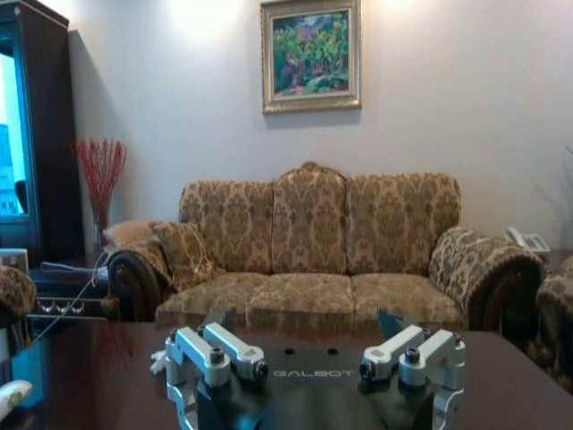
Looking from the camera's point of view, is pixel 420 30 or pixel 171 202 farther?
pixel 171 202

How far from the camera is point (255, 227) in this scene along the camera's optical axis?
2.15 meters

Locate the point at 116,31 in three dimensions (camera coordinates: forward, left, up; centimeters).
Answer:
(257.2, 153.3, 125.8)

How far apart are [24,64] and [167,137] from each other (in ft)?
3.61

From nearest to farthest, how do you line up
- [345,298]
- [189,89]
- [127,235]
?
[345,298] < [127,235] < [189,89]

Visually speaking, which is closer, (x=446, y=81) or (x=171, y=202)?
(x=446, y=81)

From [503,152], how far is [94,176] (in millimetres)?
3299

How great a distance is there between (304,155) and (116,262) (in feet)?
4.78

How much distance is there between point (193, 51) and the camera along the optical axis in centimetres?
247.6

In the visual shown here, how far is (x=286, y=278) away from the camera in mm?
1903

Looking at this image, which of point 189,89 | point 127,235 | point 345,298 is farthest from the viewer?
point 189,89

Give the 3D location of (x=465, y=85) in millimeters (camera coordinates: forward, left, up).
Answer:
(2159, -1313, 754)

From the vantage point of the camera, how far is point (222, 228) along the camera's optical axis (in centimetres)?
218.3

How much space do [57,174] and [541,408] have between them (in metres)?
3.25

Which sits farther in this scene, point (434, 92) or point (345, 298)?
point (434, 92)

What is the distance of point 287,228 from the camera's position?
6.946 feet

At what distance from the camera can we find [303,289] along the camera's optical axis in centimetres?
162.6

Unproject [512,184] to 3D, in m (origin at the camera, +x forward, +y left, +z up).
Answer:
(2.159, -1.669, 0.198)

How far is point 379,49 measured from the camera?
2.24 metres

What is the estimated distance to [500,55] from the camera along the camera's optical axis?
2.10 metres

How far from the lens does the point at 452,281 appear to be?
1.53m

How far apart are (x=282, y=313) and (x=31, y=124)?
2.38 metres

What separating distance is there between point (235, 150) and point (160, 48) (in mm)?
944
